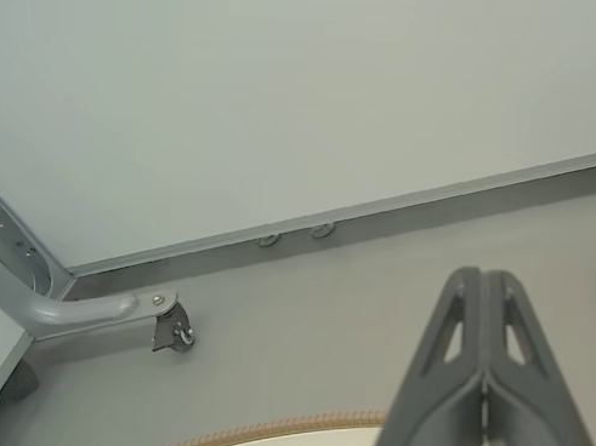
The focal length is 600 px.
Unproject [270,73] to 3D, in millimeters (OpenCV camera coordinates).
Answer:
(-30, -181, 757)

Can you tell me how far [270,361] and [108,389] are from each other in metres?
0.24

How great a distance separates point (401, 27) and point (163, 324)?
0.50m

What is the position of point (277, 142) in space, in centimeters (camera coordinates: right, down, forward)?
(-2.4, -10.5, 81.4)

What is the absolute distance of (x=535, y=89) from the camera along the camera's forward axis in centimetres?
68.9

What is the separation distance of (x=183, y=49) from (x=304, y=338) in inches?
15.08

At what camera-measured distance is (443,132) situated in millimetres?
754

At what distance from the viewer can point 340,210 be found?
861 mm

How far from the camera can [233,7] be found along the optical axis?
2.357 ft

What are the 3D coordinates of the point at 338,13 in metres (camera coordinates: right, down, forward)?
(0.046, -0.238, 0.695)

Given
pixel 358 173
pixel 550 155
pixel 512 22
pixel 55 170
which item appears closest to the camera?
pixel 512 22

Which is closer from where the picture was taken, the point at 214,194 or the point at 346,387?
the point at 346,387

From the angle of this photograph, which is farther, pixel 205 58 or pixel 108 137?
pixel 108 137

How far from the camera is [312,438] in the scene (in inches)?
19.80

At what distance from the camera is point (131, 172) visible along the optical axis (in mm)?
891

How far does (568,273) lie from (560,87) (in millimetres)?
230

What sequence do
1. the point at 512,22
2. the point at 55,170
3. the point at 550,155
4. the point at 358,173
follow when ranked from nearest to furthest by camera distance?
the point at 512,22 < the point at 550,155 < the point at 358,173 < the point at 55,170

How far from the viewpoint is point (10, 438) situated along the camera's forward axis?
0.91 meters

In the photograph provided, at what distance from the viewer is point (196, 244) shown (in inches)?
37.55

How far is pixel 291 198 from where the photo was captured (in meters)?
0.87

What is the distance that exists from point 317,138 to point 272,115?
6.2 cm

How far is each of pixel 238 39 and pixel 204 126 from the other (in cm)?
13.2

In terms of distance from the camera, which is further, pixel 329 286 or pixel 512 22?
pixel 329 286
